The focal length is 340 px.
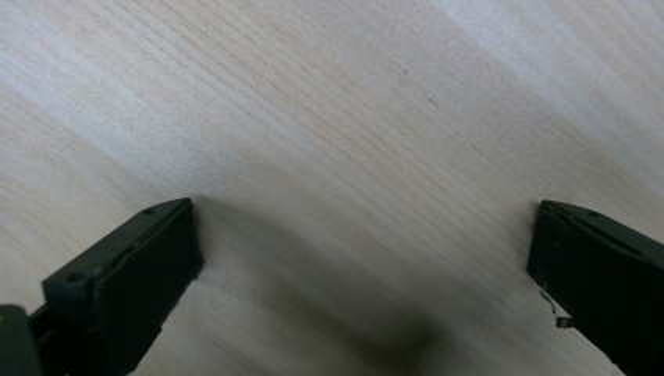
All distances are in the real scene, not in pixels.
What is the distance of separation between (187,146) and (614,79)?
0.384ft

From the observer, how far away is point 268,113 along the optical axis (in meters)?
0.093

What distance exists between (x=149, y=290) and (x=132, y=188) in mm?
42

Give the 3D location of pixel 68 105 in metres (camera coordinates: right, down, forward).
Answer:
(-0.072, -0.022, 0.092)

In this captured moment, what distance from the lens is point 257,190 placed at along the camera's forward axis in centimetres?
9.8

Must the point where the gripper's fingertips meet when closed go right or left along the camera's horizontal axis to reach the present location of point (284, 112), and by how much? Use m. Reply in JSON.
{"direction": "left", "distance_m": 0.022}

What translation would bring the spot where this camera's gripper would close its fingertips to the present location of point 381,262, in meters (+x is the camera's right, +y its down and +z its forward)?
(0.006, 0.016, -0.010)

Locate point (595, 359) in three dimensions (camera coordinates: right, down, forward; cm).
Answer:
(8.6, 5.6, 10.9)

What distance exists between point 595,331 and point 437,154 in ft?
0.172

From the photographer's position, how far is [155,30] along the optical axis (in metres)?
0.088

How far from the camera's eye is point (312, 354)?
11.0 cm

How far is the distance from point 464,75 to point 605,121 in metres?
0.041

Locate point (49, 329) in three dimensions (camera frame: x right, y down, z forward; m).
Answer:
(-0.044, 0.022, 0.053)

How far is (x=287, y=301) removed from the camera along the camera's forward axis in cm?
10.5

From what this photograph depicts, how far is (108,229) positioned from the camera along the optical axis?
101 millimetres

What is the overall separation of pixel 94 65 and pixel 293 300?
0.086m

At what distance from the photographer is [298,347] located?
0.109 metres

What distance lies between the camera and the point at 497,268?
0.336 ft

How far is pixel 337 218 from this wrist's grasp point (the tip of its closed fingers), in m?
0.015

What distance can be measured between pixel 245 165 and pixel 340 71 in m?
0.037

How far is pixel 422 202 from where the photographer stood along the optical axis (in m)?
0.098

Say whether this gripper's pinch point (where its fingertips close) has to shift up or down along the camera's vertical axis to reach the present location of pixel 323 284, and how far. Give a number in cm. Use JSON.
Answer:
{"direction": "down", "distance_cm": 2.3}
